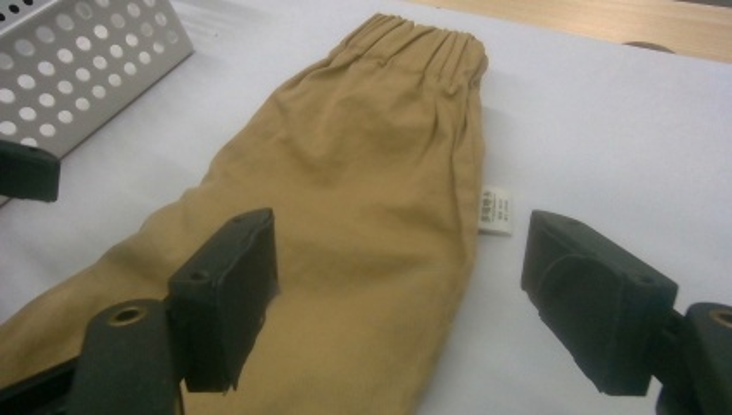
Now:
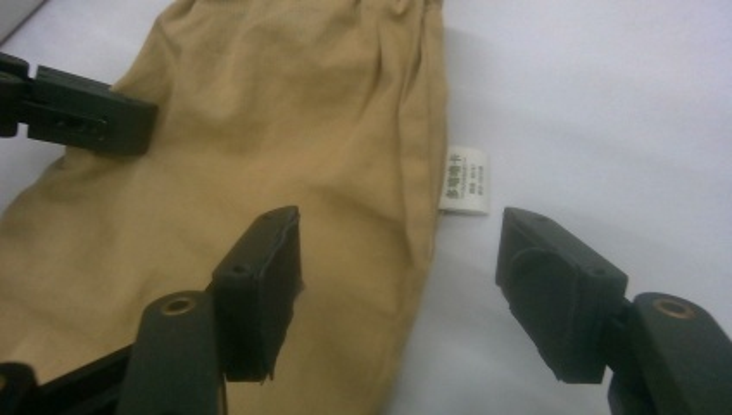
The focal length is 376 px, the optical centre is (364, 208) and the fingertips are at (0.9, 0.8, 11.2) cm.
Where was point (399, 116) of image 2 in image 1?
[453, 160]
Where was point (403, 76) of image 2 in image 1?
[454, 134]
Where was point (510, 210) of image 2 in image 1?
[538, 213]
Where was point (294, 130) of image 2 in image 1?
[367, 168]
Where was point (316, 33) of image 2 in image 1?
[390, 104]
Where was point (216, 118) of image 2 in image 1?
[309, 157]
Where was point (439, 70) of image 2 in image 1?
[479, 132]
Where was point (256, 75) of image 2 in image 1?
[344, 129]
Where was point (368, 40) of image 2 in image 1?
[428, 110]
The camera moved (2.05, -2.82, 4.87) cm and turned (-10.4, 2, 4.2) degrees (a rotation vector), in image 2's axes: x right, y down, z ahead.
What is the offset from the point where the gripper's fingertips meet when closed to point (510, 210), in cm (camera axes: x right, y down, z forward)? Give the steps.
Same point in image 1: (538, 213)
Lens distortion: small
Without the rotation = (538, 213) rotated by (10.4, -2, -4.2) degrees = (523, 132)
Parallax in y = 132 - 210 = -78 px
Pixels from centre = 132 - 208 = -76 px
Depth = (focal length * move down - pixels from centre * move ahead) / parallax = (376 * (-2.82) - (-76) * 4.87) / (-78) = (-1060.32 - (-370.12)) / (-78) = -690.2 / (-78) = 8.8 cm
Right of the camera = (x - centre x) * depth / focal length = (510 - 364) * 8.8 / 376 = 3.4 cm
Down from the camera = (y - centre y) * depth / focal length = (210 - 208) * 8.8 / 376 = 0.0 cm
Offset = (right, down, depth) - fingertips = (3.4, 0.0, 8.8) - (0.9, 0.8, 11.2) = (2.5, -0.8, -2.4) cm
Would closing now pinch that exact spot? maybe
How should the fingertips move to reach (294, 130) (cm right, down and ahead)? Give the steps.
Same point in image 1: (367, 168)
Lens distortion: small
Without the rotation = (367, 168) rotated by (10.4, -2, -4.2) degrees = (348, 97)
Parallax in x = 348 - 294 = 54 px
Pixels from centre = 348 - 364 = -16 px
Depth = (focal length * move right - pixels from centre * move ahead) / parallax = (376 * 2.05 - (-16) * 4.87) / 54 = (770.8 - (-77.92)) / 54 = 848.72 / 54 = 15.7 cm
Right of the camera = (x - centre x) * depth / focal length = (294 - 364) * 15.7 / 376 = -2.9 cm
Down from the camera = (y - centre y) * depth / focal length = (130 - 208) * 15.7 / 376 = -3.3 cm
Offset = (right, down, depth) - fingertips = (-2.9, -3.3, 15.7) - (0.9, 0.8, 11.2) = (-3.8, -4.1, 4.5) cm
Would closing now pinch that exact spot? no
